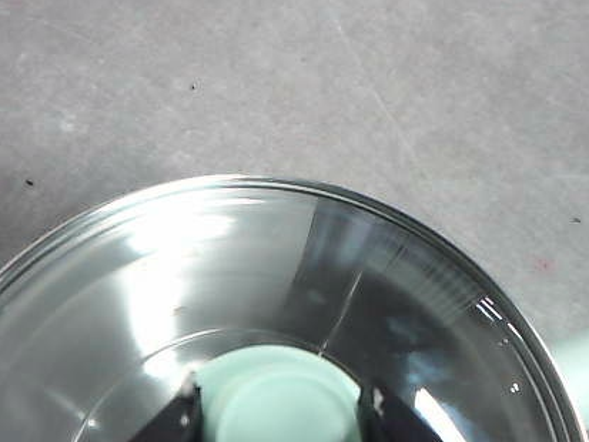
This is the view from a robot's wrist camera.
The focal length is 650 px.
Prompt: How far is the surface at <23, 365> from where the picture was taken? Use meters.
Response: 0.164m

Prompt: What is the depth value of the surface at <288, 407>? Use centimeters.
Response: 10.7cm

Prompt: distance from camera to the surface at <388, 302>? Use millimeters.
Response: 191mm

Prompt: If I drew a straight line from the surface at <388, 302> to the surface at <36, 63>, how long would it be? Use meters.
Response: 0.266m

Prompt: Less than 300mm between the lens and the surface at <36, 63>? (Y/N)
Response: N

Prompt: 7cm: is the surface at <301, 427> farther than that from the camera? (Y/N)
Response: Y

